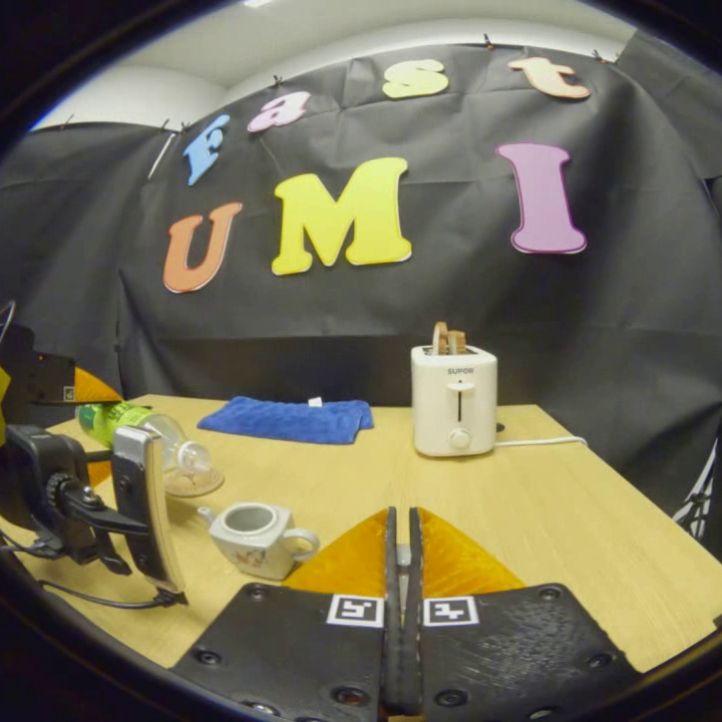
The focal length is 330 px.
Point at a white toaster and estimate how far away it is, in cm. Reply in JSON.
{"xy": [451, 377], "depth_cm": 45.7}
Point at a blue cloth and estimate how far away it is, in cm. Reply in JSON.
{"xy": [269, 419], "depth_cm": 63.1}
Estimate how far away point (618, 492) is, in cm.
32.1
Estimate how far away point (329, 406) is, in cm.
73.5
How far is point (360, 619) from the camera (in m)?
0.06
